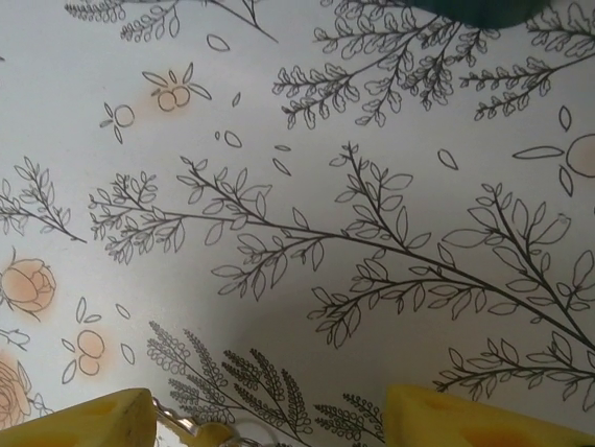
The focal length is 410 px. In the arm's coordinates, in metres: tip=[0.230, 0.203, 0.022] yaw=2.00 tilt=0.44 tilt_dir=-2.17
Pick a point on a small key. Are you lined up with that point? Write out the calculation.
Small key: at (204, 438)
Going straight down, the gripper lands at: (278, 387)
Offset right in the picture ~ -0.020 m
Offset up in the picture ~ -0.016 m
Picture right, in the arm's axes = (cos(yaw), sin(yaw)) = (cos(2.00), sin(2.00)) = (-0.416, 0.909)
Picture up, in the arm's axes = (-sin(yaw), cos(yaw)) = (-0.909, -0.416)
Move = offset right * picture right + offset up * picture up = -0.020 * (-0.416, 0.909) + (-0.016) * (-0.909, -0.416) = (0.023, -0.012) m
Target = tip + move = (0.230, 0.203) + (0.023, -0.012) = (0.253, 0.191) m
Length of the move = sqrt(0.023**2 + (-0.012)**2) = 0.026 m
Lined up (within 0.02 m)? 0.026 >= 0.02, so no
